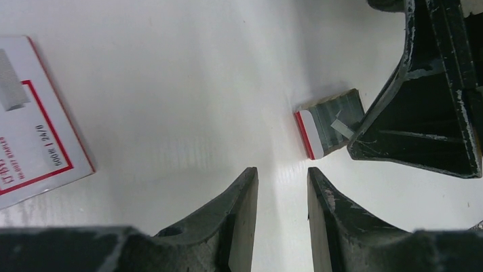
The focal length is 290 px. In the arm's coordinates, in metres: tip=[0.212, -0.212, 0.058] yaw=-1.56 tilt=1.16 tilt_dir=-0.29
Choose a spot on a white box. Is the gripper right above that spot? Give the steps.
White box: at (41, 157)
Going straight down, the gripper lands at: (238, 178)
Gap right in the image ≈ -0.101 m
Gap up in the image ≈ 0.006 m
Image right, in the arm's axes = (cos(yaw), sin(yaw)) = (cos(-1.56), sin(-1.56)) = (0.011, -1.000)
Image up, in the arm's axes = (-sin(yaw), cos(yaw)) = (1.000, 0.011)
Move = gap right × image right + gap up × image up = -0.101 × (0.011, -1.000) + 0.006 × (1.000, 0.011) = (0.005, 0.101) m
New position = tip + move = (0.212, -0.212) + (0.005, 0.101) = (0.217, -0.111) m
Distance to move = √(0.005² + 0.101²) = 0.101 m
Lined up (within 0.02 m)? 0.101 ≥ 0.02, so no
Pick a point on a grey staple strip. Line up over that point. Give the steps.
Grey staple strip: at (9, 88)
Going straight down, the gripper lands at: (238, 178)
Gap right in the image ≈ -0.114 m
Gap up in the image ≈ 0.034 m
Image right, in the arm's axes = (cos(yaw), sin(yaw)) = (cos(-1.56), sin(-1.56)) = (0.011, -1.000)
Image up, in the arm's axes = (-sin(yaw), cos(yaw)) = (1.000, 0.011)
Move = gap right × image right + gap up × image up = -0.114 × (0.011, -1.000) + 0.034 × (1.000, 0.011) = (0.033, 0.114) m
New position = tip + move = (0.212, -0.212) + (0.033, 0.114) = (0.245, -0.098) m
Distance to move = √(0.033² + 0.114²) = 0.119 m
Lined up before moving (within 0.02 m)? 0.119 ≥ 0.02, so no
